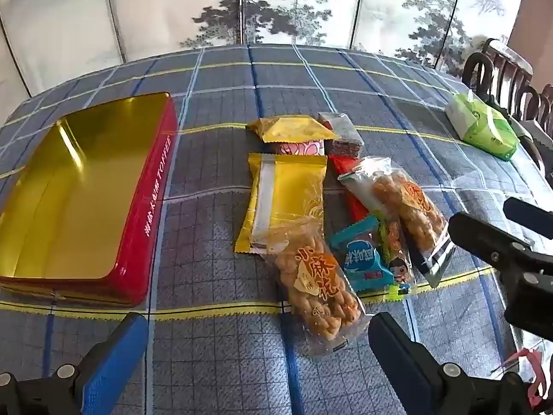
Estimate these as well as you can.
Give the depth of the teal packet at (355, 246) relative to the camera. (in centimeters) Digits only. 18.5
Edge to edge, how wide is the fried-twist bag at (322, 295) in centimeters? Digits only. 4.2
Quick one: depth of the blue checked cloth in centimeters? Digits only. 14.1
